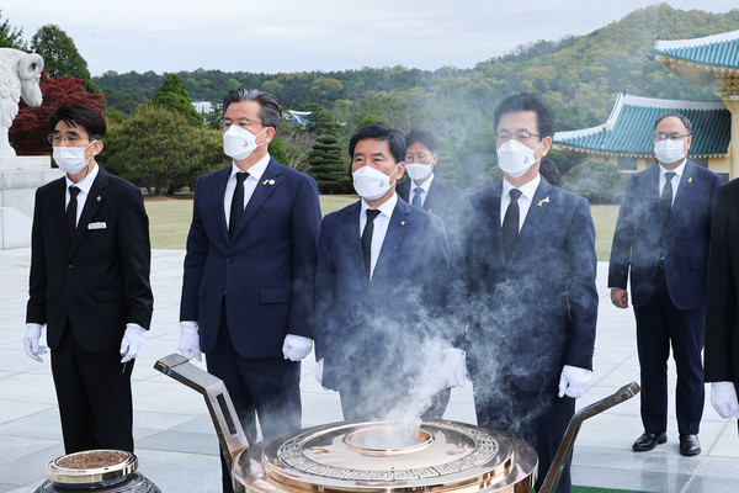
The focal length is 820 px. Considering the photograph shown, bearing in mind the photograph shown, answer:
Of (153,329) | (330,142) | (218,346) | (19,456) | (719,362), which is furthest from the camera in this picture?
(330,142)

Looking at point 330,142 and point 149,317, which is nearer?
point 149,317

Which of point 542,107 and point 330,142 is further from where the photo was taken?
point 330,142

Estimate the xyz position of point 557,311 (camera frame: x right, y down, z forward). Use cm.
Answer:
(64, 22, 278)

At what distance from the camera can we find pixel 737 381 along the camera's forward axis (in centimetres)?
249

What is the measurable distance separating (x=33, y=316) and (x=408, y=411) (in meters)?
1.78

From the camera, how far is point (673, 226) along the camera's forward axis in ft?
13.2

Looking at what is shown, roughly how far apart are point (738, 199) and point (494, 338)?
2.94 feet

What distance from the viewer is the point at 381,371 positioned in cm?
284

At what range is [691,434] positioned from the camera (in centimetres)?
397

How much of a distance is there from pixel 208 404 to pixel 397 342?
2.78ft

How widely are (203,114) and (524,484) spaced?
37.9 meters

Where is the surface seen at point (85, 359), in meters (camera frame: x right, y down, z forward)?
(-1.13, 0.45, 3.26)

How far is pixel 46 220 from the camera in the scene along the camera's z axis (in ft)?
11.0

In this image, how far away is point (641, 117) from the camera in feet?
76.0

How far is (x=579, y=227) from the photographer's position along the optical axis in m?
2.75

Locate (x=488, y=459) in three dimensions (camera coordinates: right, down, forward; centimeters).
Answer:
(29, 51, 198)

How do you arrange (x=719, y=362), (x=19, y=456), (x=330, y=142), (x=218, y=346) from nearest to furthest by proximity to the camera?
1. (x=719, y=362)
2. (x=218, y=346)
3. (x=19, y=456)
4. (x=330, y=142)

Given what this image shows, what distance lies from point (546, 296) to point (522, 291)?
80 mm

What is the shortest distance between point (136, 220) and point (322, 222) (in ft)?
2.80

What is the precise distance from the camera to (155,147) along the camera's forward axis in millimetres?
32250

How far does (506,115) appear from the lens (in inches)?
114
